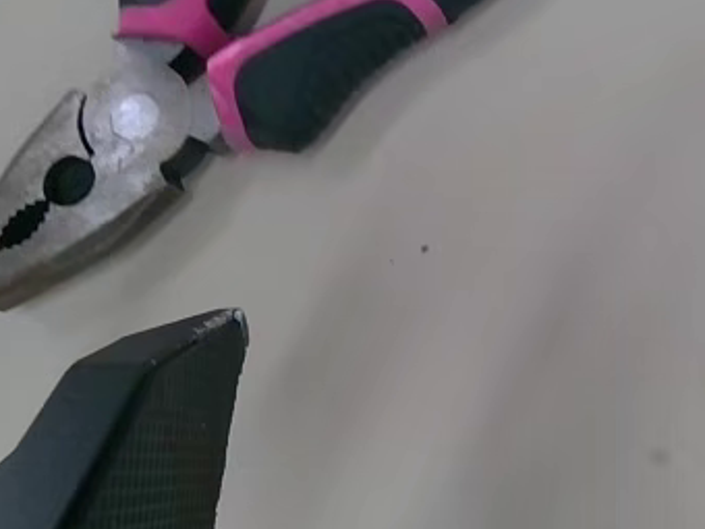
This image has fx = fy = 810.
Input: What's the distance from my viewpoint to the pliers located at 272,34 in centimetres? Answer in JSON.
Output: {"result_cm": 14.2}
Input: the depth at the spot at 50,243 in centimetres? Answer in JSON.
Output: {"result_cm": 15.0}
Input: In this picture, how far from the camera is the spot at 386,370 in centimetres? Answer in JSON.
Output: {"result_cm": 14.2}
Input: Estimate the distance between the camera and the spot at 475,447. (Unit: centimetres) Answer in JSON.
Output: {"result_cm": 13.6}
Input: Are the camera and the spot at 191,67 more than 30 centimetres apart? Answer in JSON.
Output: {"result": false}
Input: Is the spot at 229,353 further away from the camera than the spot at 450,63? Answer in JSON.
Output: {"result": false}
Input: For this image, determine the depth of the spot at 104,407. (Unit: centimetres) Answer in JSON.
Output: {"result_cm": 7.0}
